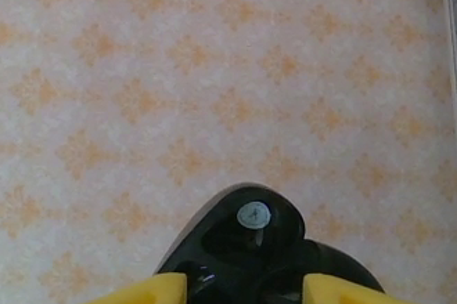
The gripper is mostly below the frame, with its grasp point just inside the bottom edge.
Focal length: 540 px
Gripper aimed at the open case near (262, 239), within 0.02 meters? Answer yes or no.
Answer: Yes.
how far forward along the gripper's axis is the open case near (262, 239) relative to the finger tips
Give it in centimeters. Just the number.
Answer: 2.4
